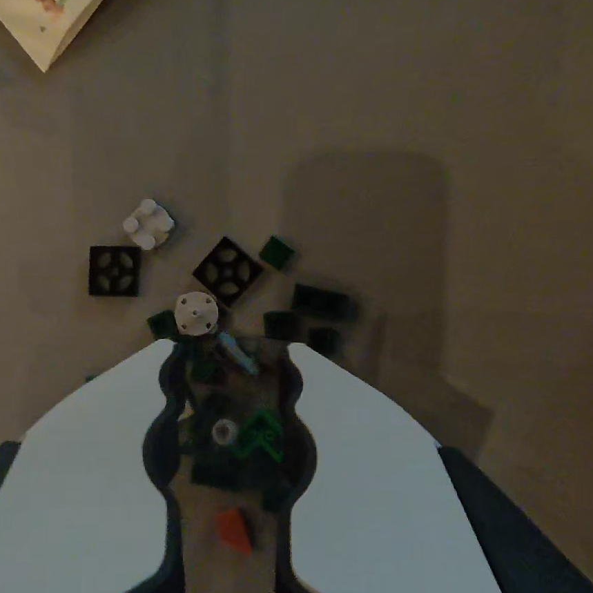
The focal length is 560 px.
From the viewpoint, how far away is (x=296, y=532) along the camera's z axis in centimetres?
7.4

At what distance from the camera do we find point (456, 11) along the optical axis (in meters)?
0.190

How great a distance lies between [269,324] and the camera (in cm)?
17.3

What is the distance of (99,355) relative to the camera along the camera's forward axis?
0.178 metres

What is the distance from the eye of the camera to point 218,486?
164 millimetres

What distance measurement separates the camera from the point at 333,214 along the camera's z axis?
182mm
